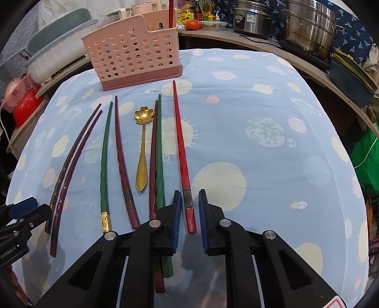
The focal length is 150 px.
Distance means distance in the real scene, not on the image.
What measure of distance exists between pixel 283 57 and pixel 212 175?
547 millimetres

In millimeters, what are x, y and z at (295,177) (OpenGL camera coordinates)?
(108, -19, -123)

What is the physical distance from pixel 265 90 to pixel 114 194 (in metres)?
0.27

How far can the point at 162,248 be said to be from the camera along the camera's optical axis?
0.197 ft

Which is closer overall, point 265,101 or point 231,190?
point 231,190

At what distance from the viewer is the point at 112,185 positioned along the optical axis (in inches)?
5.42

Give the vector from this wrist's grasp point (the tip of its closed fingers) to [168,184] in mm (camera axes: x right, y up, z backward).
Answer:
(-22, 13, -7)

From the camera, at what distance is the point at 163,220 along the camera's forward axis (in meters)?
0.08

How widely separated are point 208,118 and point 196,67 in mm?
175

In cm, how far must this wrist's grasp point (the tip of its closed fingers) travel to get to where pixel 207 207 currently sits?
4.2

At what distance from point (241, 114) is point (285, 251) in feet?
0.55

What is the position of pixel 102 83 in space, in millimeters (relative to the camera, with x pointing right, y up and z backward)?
(-195, 169, -251)

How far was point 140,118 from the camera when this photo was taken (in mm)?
184

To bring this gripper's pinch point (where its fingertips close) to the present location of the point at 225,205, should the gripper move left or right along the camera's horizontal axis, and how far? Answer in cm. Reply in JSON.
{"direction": "right", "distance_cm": 2.9}

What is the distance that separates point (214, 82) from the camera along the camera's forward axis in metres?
0.23

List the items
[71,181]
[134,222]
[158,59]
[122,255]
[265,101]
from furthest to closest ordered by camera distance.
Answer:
[158,59]
[265,101]
[71,181]
[134,222]
[122,255]

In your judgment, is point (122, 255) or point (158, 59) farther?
point (158, 59)

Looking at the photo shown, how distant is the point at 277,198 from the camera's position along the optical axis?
11.5 cm

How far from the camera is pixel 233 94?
0.673 ft

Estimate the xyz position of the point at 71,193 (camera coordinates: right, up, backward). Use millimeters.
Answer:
(-144, -41, -132)

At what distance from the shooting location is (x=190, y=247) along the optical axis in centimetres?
10.2

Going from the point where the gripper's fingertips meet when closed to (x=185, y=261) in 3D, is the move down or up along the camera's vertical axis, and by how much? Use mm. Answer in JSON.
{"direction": "down", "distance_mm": 43}

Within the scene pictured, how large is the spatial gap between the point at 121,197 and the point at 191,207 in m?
0.07

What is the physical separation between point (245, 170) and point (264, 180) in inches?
0.82

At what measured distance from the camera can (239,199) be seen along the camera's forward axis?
120 mm

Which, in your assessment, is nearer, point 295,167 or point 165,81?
point 295,167

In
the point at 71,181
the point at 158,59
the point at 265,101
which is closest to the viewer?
the point at 71,181
